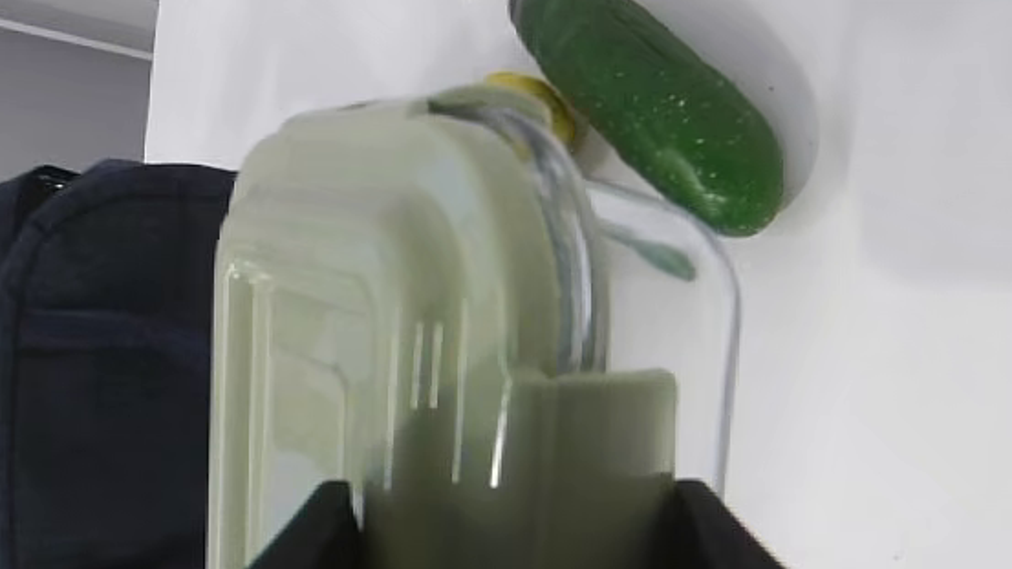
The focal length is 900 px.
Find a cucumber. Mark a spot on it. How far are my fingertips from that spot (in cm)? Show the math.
Where the fingertips would meet: pixel (508, 541), depth: about 12.1 cm
Cucumber: pixel (668, 112), depth: about 31.0 cm
Ahead = object depth - fingertip depth = 31.0 - 12.1 = 18.9 cm
Right of the fingertips: about 5.4 cm
Down from the fingertips: about -10.8 cm
Straight-line distance = sqrt(ahead^2 + right^2 + down^2) = sqrt(18.9^2 + 5.4^2 + (-10.8)^2) = 22.4 cm
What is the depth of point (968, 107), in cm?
26.8
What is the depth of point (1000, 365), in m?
0.260
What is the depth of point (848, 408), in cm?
29.5
